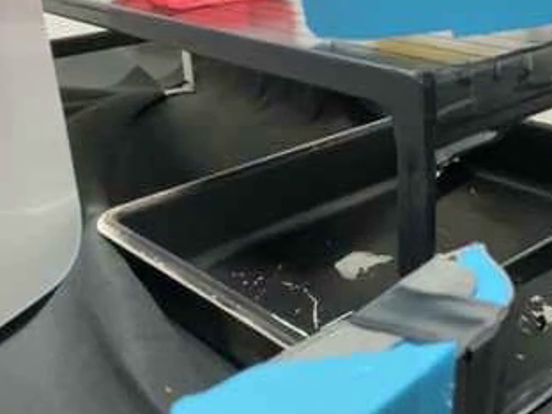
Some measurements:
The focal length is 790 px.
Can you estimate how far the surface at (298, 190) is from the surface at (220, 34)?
Best guess: 8 inches.

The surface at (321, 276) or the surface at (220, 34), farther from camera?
I think the surface at (321, 276).

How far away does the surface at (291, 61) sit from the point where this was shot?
Roughly 11 inches.

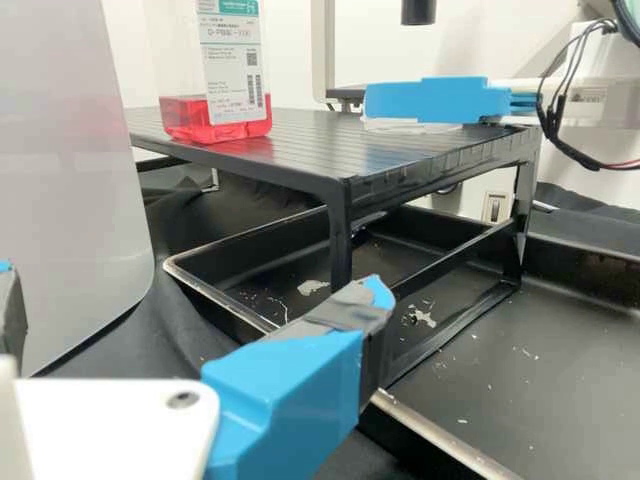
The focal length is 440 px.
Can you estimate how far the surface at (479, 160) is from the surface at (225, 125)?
Best guess: 8 inches.

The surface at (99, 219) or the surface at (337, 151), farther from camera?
I think the surface at (99, 219).

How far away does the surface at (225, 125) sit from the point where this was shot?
Roughly 14 inches.

